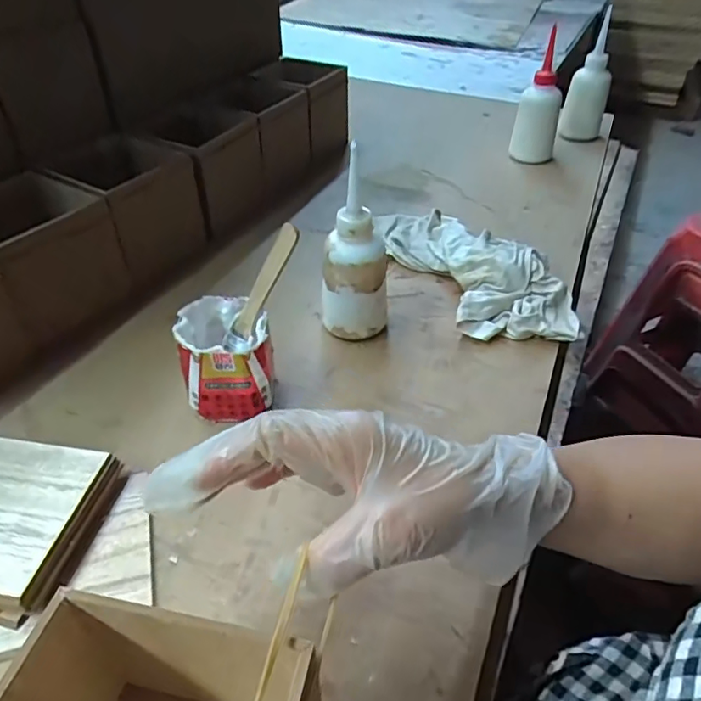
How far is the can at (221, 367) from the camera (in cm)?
43.5
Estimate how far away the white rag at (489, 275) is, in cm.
56.3
